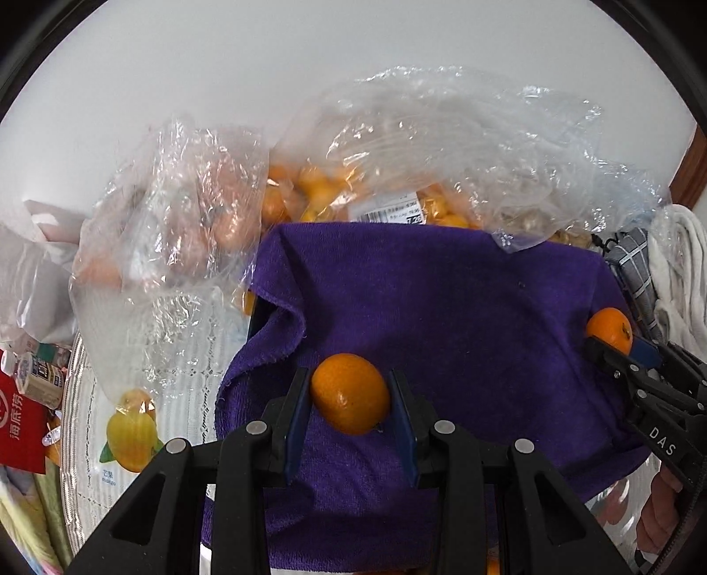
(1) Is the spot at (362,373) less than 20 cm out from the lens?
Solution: Yep.
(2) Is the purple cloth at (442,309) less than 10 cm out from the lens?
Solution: Nope.
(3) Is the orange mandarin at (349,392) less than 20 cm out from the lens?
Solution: Yep.
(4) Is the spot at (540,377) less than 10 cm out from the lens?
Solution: Nope.
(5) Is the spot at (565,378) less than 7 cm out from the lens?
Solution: Nope.
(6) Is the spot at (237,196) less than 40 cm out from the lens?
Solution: Yep.
